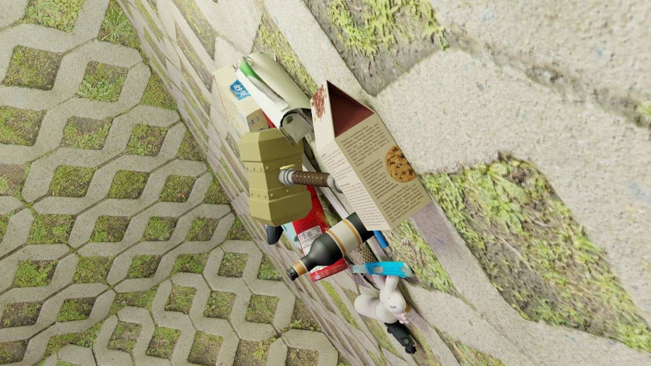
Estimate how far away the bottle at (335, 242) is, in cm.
88.8
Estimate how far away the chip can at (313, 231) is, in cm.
104.9
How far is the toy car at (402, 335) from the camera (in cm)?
110.8
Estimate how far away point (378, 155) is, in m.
0.609
